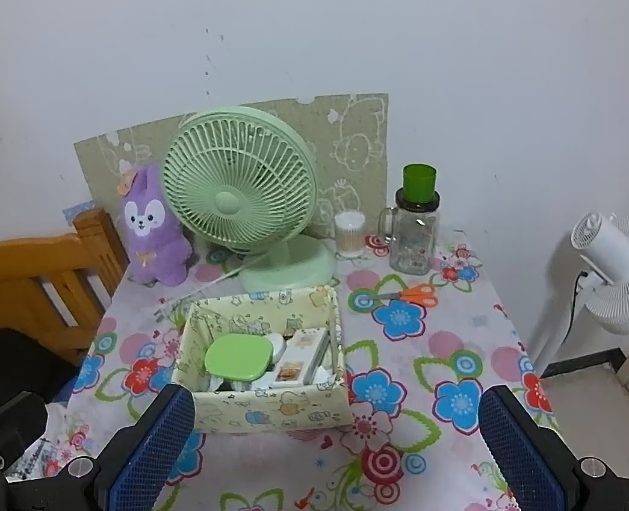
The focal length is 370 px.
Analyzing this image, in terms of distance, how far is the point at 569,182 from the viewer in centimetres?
68.3

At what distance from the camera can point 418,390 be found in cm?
44.8

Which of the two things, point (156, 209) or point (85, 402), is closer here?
point (85, 402)

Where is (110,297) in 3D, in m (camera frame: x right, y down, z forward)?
(-0.508, 0.095, 0.818)

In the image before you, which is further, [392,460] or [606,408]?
[606,408]

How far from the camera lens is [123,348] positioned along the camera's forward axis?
0.556 m

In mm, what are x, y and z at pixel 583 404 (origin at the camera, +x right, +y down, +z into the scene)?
(1029, 551, 1059)

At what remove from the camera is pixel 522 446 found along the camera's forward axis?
0.075 meters

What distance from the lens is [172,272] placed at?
660 millimetres

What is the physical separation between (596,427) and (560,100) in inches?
45.94

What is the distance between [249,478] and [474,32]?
0.752 metres

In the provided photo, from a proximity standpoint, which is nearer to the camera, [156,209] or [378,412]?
[378,412]

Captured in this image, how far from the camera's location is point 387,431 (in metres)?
0.407

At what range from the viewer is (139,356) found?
0.537 m

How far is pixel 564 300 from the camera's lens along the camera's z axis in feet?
2.964

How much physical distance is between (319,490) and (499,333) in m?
0.350

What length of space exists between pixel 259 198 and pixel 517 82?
1.717ft

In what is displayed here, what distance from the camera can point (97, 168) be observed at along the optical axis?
2.082ft

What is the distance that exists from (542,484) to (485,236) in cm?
78.7

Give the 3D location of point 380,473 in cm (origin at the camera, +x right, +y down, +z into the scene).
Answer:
(7.3, 24.7, 36.3)

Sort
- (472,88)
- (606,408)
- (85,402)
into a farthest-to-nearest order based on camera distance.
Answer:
(606,408)
(472,88)
(85,402)

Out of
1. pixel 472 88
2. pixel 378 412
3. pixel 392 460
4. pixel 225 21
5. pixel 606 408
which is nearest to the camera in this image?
pixel 392 460

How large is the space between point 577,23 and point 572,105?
0.590 ft
